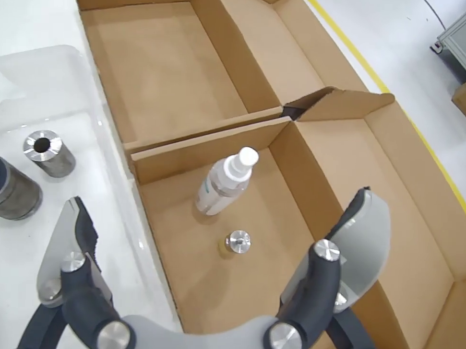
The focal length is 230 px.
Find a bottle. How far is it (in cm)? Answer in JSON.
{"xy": [225, 180], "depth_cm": 20.4}
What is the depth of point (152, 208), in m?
0.286
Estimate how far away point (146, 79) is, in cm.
34.9
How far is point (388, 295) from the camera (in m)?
0.243
